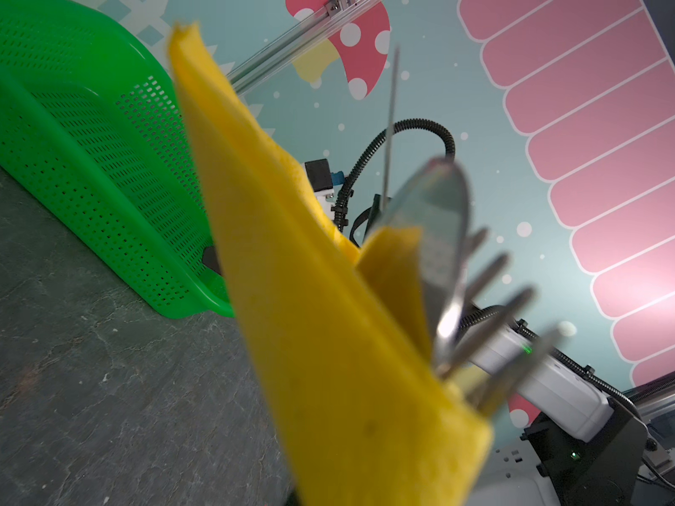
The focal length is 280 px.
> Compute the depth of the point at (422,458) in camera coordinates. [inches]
2.4
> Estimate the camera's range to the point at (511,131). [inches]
22.2
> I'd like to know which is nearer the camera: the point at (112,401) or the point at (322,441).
point at (322,441)
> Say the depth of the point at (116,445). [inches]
11.2
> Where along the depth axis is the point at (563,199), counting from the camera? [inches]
21.7
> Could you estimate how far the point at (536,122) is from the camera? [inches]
21.7
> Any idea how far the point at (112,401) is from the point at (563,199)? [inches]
30.7
